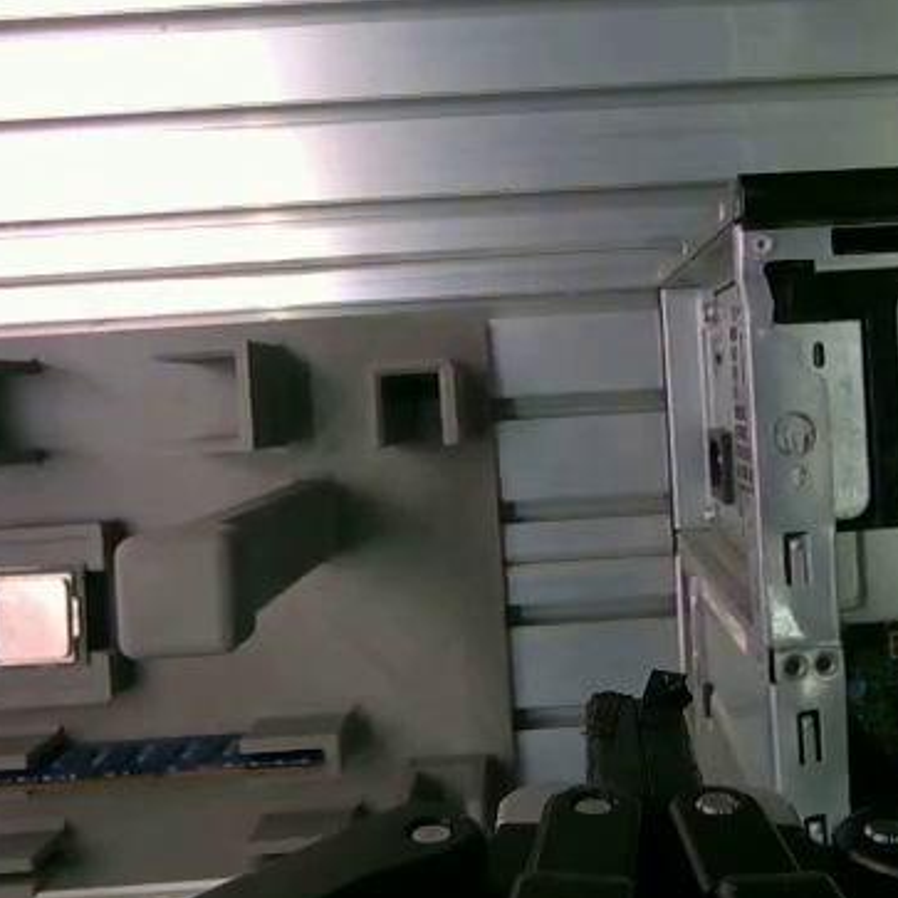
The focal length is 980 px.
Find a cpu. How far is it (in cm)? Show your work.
Position in the image: (35, 617)
Opposite edges: (33, 572), (33, 664)
Size in the image = 664 - 572 = 92 px
True size: about 3.4 cm
Distance from the camera = focal length * true size / size in the image = 980 * 3.4 / 92 = 36.2 cm
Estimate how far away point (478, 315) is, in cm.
38.1
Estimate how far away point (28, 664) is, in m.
0.36
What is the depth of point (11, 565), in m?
0.36
